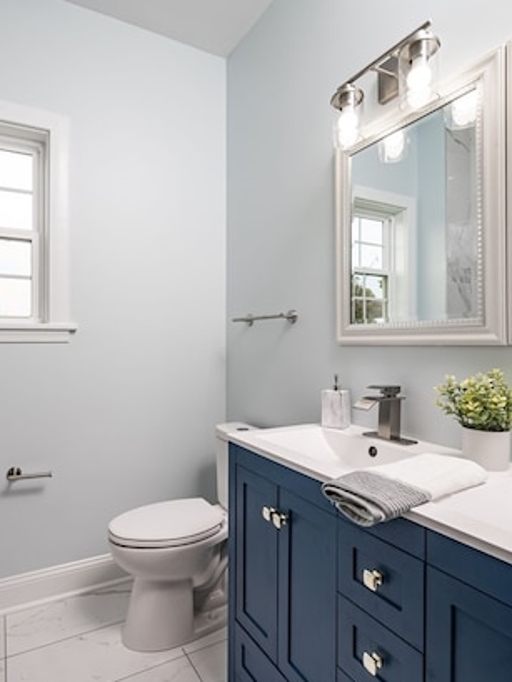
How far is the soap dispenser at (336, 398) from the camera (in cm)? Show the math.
Opposite edges: (336, 374), (336, 429)
Real size ≈ 18.5 cm
Size in the image = 429 − 374 = 55 px
Focal length ≈ 430 px
Distance = focal length × real size ÷ size in the image = 430 × 18.5 ÷ 55 = 144.6 cm
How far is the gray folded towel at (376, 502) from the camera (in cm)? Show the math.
Opposite edges: (322, 486), (430, 501)
Real size ≈ 19.9 cm
Size in the image = √((430 − 322)² + (501 − 486)²) = 109 px
Distance = focal length × real size ÷ size in the image = 430 × 19.9 ÷ 109 = 78.5 cm
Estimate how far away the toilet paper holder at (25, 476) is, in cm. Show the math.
Opposite edges: (6, 478), (52, 472)
Real size ≈ 20.1 cm
Size in the image = √((52 − 6)² + (478 − 472)²) = 46 px
Distance = focal length × real size ÷ size in the image = 430 × 20.1 ÷ 46 = 187.9 cm
